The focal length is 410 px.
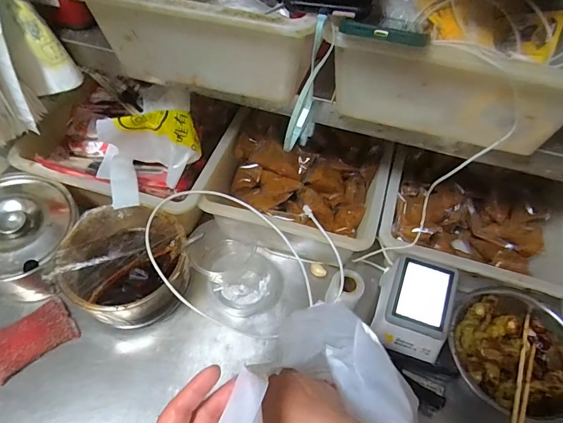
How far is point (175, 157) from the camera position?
0.614 metres

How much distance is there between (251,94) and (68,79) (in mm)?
274

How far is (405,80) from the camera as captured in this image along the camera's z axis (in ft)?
1.396

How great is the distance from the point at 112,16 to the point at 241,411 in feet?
1.352

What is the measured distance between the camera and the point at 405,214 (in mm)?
666

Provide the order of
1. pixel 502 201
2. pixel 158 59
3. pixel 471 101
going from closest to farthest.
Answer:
1. pixel 471 101
2. pixel 158 59
3. pixel 502 201

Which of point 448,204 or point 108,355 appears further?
point 448,204

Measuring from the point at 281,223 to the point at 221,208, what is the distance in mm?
100

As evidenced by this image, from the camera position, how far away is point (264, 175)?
2.379 ft

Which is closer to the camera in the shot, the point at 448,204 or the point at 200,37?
the point at 200,37

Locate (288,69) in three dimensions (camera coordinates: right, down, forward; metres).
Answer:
(0.008, -0.154, 0.451)

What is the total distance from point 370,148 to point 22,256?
0.564 meters

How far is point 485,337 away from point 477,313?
0.121ft

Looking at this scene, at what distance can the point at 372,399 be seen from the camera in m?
0.395

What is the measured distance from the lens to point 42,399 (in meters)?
0.566

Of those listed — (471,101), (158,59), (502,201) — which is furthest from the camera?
(502,201)

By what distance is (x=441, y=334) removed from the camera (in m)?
0.563

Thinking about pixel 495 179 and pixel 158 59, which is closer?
pixel 158 59

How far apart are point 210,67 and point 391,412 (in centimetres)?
41.3

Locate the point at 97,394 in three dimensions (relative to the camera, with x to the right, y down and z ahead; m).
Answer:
(-0.254, 0.253, 0.572)

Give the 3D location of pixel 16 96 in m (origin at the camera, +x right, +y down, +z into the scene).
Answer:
(-0.357, -0.155, 0.559)

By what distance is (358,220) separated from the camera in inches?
26.89

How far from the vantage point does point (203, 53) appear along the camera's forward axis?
46.8cm
